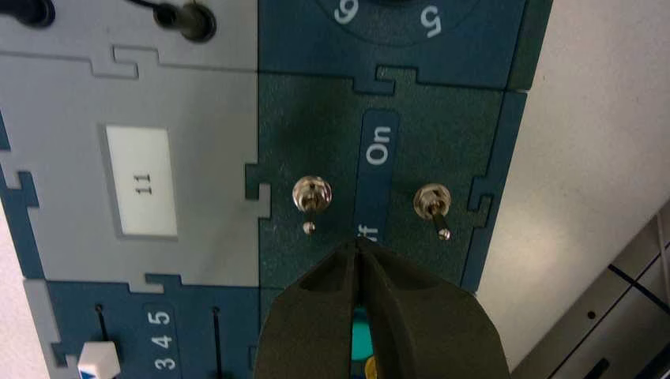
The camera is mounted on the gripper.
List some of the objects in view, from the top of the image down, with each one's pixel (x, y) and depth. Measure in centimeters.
1. blue gray control panel: [170, 170], 14.7 cm
2. metal toggle switch: [312, 195], 15.0 cm
3. metal toggle switch: [432, 201], 15.0 cm

